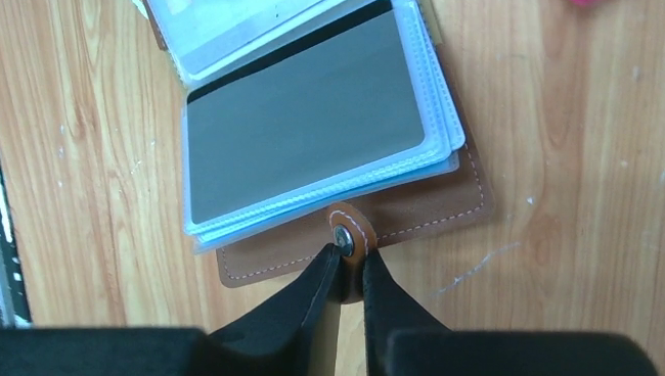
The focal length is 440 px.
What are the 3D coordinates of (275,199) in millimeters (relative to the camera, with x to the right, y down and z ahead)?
(-18, 4, 145)

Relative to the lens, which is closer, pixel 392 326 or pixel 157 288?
pixel 392 326

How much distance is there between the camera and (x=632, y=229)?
0.135 meters

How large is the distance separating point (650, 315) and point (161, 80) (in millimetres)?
207

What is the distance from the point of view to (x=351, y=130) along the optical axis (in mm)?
137

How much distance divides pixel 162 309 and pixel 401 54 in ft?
0.547

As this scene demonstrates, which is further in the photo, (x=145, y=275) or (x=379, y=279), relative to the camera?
(x=145, y=275)

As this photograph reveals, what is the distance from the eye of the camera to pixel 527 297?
5.98 inches

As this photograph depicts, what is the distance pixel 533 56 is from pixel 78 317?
9.88 inches

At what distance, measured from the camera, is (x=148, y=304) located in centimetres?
22.2

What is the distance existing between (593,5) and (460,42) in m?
0.041

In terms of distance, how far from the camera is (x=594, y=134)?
0.134 m

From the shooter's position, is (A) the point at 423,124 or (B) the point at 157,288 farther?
(B) the point at 157,288

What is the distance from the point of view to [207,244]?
158mm

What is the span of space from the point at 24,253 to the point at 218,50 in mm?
171

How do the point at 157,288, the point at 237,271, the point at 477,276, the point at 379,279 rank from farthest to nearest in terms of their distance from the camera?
the point at 157,288 > the point at 237,271 > the point at 477,276 > the point at 379,279

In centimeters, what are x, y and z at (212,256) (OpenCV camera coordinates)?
(-5.3, 3.1, 20.1)

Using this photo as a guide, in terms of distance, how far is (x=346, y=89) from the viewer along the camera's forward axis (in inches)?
5.47

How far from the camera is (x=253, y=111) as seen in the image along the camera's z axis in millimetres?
153

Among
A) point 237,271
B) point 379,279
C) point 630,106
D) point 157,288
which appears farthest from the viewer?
point 157,288

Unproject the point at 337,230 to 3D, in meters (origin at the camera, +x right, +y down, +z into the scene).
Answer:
(0.002, 0.014, 0.144)

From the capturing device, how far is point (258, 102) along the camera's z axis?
153 mm

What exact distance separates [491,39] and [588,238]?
7.4 cm
